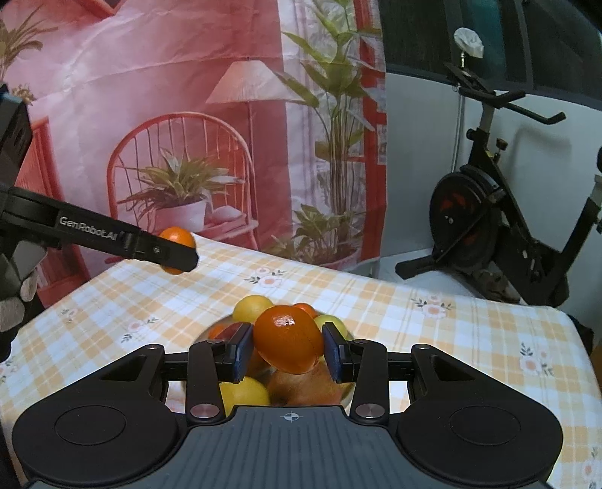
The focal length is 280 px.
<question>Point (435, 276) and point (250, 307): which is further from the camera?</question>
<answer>point (435, 276)</answer>
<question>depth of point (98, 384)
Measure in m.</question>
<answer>0.059 m</answer>
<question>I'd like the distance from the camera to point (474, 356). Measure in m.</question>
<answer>0.280 m</answer>
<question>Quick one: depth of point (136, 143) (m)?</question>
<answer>0.590 m</answer>
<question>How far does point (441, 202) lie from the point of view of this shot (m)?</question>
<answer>1.222 m</answer>
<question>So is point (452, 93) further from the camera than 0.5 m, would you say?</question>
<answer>yes</answer>
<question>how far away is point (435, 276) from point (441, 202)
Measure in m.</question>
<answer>0.376 m</answer>
